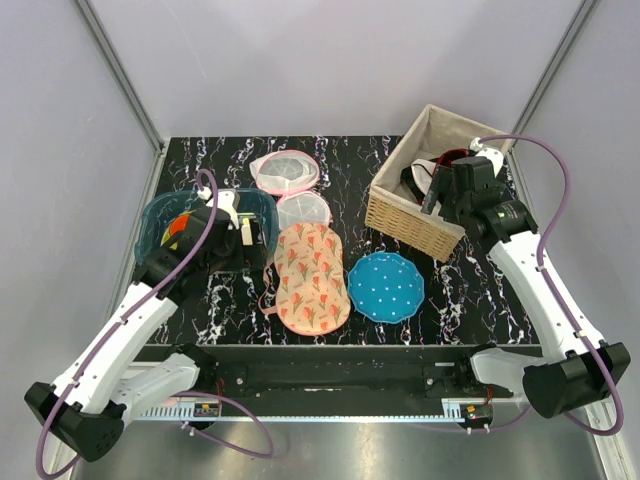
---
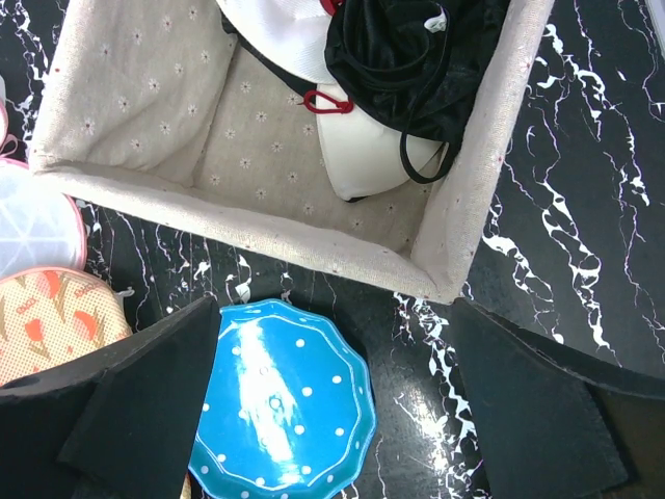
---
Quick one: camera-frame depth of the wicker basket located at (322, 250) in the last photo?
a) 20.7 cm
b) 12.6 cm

a

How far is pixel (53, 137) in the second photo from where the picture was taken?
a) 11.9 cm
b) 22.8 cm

b

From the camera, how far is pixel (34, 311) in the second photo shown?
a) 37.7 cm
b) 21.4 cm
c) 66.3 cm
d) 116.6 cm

a

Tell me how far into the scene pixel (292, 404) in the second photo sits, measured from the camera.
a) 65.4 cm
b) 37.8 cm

b

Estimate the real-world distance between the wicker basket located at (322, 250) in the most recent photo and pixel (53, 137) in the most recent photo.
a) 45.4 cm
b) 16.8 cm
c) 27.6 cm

b

